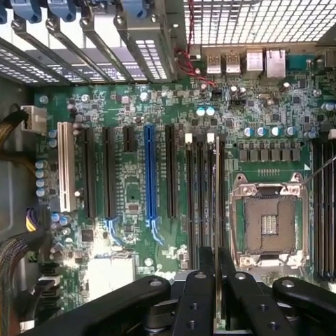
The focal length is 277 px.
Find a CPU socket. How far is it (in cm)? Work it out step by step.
Position in the image: (268, 224)
Endpoints: (268, 182), (270, 264)
Apparent span = sqrt((270 - 268)^2 + (264 - 182)^2) = 82 px
Actual span: about 8.1 cm
Distance = focal length * actual span / apparent span = 277 * 8.1 / 82 = 27.4 cm
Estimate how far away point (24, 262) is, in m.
0.263
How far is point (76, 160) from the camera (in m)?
0.272
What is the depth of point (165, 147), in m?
0.270
